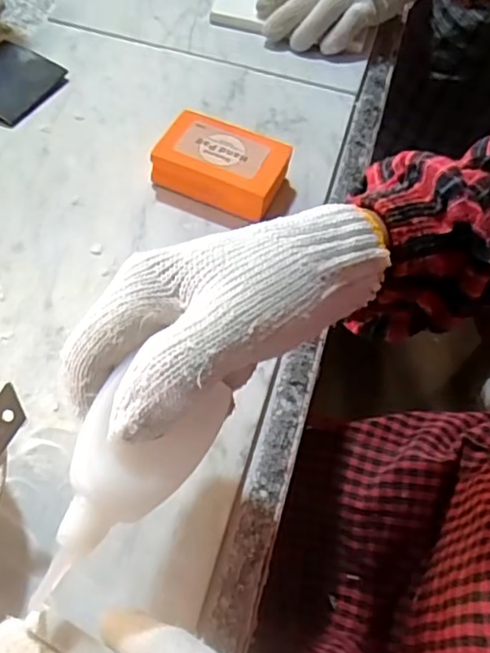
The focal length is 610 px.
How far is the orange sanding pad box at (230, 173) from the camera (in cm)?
46.1
